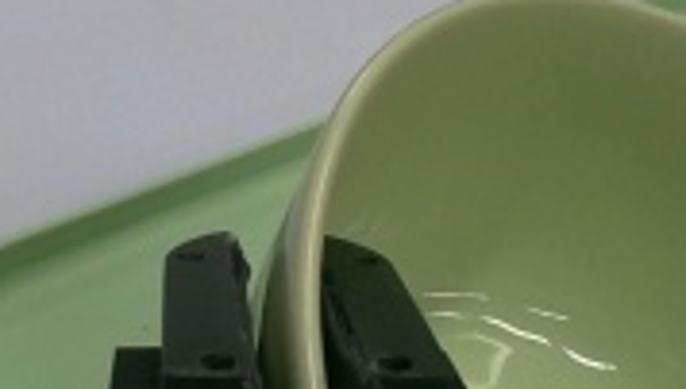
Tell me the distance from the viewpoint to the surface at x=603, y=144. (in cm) Approx. 13.5 cm.
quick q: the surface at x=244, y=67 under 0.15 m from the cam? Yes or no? No.
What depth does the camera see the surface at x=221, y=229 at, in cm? Approx. 24.3 cm.
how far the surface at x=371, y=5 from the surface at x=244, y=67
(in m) Approx. 0.074 m.
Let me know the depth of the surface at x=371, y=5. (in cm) Approx. 35.2 cm.
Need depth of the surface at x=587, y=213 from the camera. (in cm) Approx. 14.5 cm.
